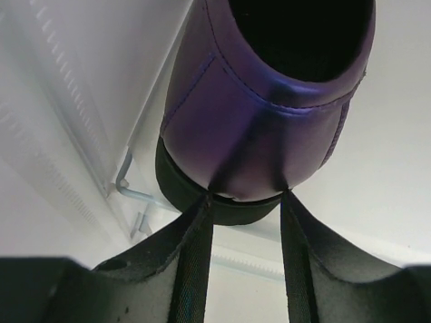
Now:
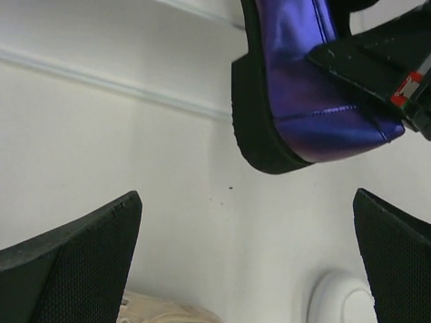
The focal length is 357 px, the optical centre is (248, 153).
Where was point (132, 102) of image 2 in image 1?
hidden
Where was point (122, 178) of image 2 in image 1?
out of view
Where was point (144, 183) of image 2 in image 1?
out of view
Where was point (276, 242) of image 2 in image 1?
out of view
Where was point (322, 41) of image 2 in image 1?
moved
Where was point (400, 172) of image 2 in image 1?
out of view
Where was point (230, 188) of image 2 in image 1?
out of view
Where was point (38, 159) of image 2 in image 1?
out of view
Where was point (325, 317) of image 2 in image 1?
out of view
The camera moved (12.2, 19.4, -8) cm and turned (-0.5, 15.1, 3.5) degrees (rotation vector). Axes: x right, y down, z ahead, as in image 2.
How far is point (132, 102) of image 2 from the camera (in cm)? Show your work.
In image 1: hidden, so can't triangulate
Depth by eye ≈ 42.3 cm
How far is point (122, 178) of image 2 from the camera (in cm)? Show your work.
In image 1: out of view, so can't triangulate
Depth by eye ≈ 38.2 cm
